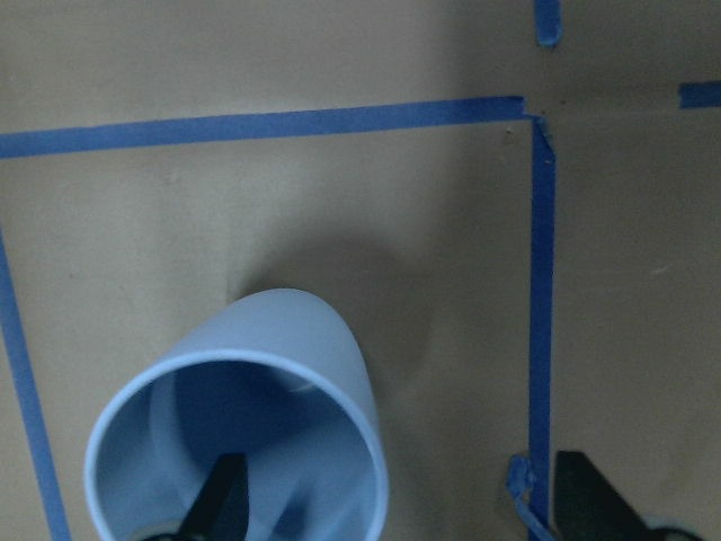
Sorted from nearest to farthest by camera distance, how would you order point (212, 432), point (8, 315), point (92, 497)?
point (92, 497) < point (212, 432) < point (8, 315)

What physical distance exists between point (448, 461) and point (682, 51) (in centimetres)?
20.2

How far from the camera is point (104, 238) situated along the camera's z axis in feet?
0.733

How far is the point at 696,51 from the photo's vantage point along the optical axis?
0.672 ft

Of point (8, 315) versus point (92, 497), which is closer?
point (92, 497)

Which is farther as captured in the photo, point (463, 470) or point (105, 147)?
point (463, 470)

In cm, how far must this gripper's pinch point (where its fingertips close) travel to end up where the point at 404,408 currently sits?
8.2

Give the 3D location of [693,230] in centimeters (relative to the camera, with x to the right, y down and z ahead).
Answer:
(14.0, -1.7, 22.2)

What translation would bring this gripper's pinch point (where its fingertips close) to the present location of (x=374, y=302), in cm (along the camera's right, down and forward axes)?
(-0.8, -4.4, 6.9)

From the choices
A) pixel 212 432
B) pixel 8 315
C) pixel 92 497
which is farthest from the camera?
pixel 8 315

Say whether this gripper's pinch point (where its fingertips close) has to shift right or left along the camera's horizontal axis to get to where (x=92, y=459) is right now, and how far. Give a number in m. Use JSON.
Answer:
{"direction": "left", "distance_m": 0.083}

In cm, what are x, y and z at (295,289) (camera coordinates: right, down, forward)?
(-3.1, 0.8, 22.8)

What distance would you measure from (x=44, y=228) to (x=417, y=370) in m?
0.173

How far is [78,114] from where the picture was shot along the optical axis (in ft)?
0.692

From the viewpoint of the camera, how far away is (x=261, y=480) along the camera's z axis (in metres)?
0.190

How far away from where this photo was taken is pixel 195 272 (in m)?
0.227

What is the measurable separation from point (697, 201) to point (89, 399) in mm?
284

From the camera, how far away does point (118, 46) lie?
0.673ft

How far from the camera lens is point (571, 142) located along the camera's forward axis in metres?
0.213

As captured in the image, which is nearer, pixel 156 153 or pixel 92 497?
pixel 92 497

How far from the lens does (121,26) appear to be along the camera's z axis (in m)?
0.203

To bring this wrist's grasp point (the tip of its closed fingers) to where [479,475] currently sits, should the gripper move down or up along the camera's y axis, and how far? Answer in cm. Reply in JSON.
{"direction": "down", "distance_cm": 4.0}

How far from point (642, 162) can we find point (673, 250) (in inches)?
1.62

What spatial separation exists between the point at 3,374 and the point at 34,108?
0.398ft

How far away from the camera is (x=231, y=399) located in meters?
0.217

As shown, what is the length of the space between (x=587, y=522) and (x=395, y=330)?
120mm

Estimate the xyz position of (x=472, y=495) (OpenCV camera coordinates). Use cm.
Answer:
(5.2, 11.0, 25.4)
